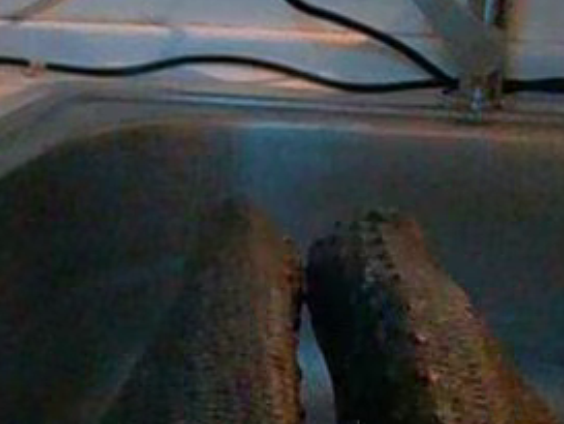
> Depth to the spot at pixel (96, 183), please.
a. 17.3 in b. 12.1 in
a
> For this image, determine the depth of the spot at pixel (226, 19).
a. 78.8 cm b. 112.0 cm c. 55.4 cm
c
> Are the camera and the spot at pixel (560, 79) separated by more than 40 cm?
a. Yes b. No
a
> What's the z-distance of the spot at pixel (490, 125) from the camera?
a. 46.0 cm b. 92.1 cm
a
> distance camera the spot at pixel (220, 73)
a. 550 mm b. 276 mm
a
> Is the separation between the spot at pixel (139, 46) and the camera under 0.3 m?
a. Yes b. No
b
